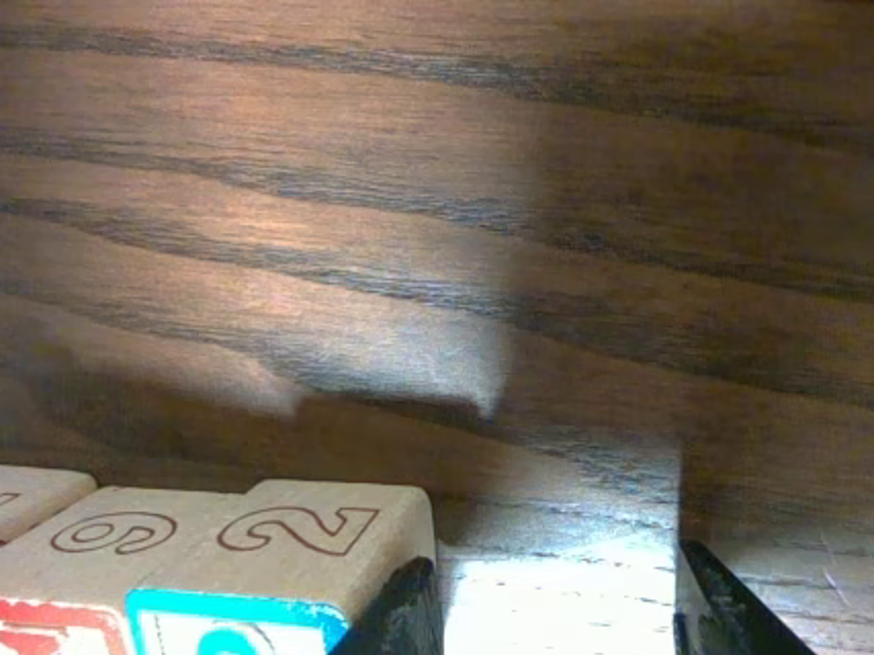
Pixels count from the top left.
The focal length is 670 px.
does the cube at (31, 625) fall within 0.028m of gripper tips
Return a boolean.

False

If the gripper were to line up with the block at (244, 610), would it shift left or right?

My answer: left.

